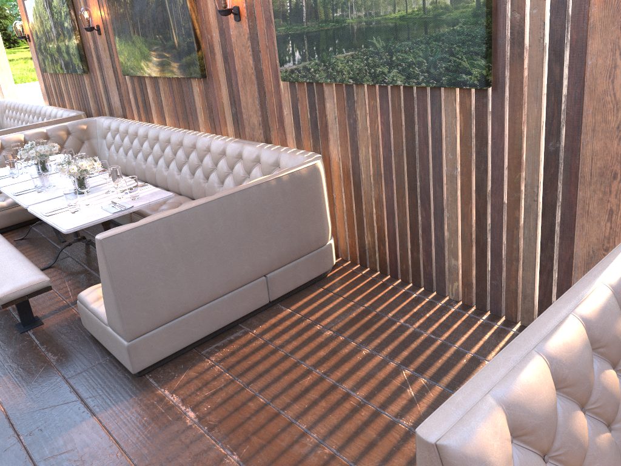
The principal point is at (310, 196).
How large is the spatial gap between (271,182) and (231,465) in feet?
5.29

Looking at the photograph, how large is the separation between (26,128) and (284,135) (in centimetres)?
399

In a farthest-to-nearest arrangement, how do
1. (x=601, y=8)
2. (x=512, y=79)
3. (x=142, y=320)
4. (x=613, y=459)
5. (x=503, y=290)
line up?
1. (x=503, y=290)
2. (x=142, y=320)
3. (x=512, y=79)
4. (x=601, y=8)
5. (x=613, y=459)

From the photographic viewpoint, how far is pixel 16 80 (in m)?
36.5

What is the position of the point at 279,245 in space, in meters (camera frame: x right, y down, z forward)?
(-0.20, 0.31, 3.47)

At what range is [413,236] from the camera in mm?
3481

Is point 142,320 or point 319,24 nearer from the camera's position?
point 142,320

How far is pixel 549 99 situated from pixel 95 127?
540 centimetres

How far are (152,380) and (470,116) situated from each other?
7.40ft

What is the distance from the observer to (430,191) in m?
3.28

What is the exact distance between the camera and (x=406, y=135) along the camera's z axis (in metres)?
3.28

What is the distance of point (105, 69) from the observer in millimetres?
6348

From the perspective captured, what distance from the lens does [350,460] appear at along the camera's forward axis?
2284 mm

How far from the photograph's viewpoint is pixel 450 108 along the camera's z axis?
2.99 meters

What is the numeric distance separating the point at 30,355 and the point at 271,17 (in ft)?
9.04

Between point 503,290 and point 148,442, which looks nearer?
point 148,442

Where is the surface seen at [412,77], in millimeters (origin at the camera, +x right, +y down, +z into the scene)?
(574, -674, 3031)

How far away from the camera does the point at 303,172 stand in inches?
138

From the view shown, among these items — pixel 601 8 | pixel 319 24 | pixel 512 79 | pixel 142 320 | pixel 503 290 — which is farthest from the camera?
pixel 319 24

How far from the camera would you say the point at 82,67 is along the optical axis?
21.9 feet

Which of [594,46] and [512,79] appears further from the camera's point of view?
[512,79]

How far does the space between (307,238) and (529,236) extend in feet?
4.65

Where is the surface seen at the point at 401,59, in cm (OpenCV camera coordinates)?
(52, -78, 305)
